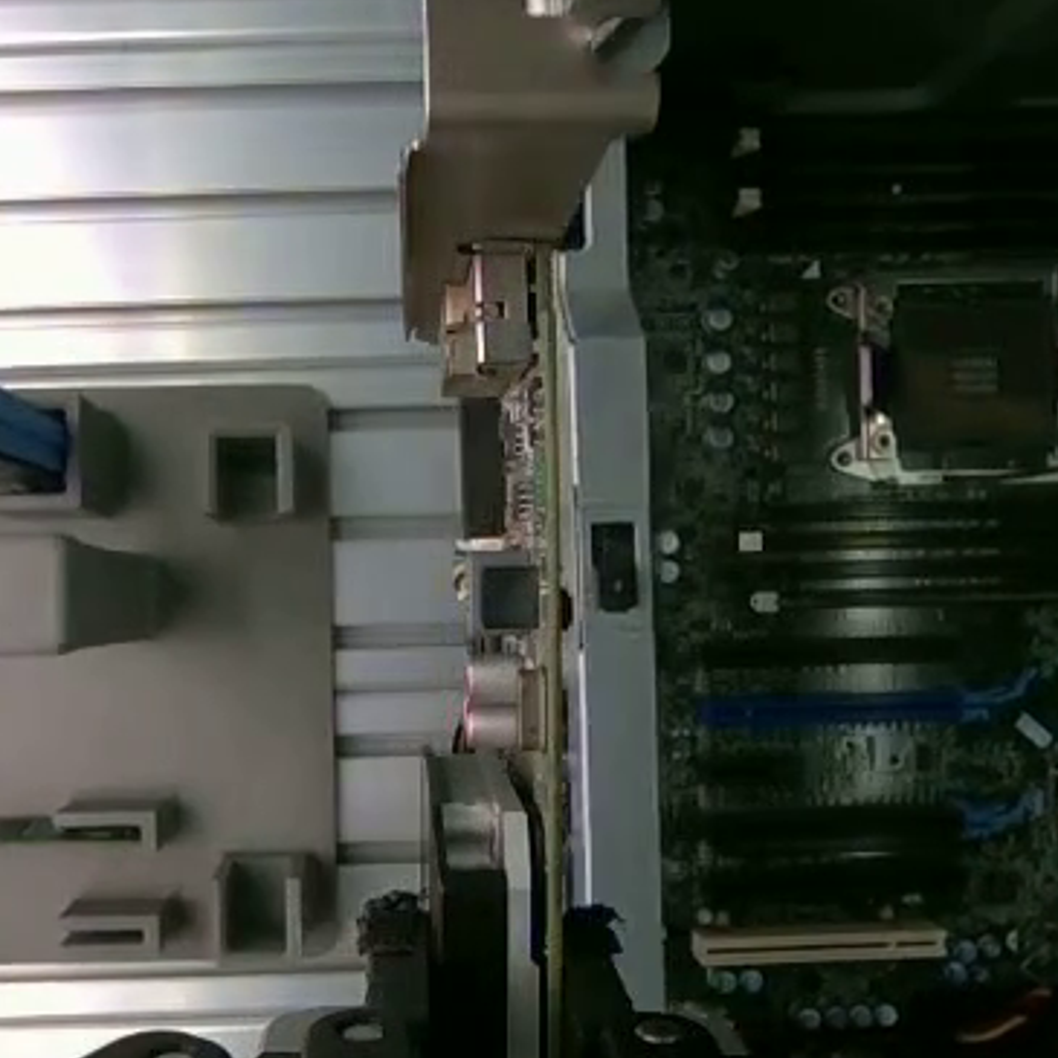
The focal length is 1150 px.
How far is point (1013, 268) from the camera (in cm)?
40.0
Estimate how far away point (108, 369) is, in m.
0.416
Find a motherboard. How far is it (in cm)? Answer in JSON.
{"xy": [1004, 473], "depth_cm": 40.1}
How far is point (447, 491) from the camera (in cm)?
41.8
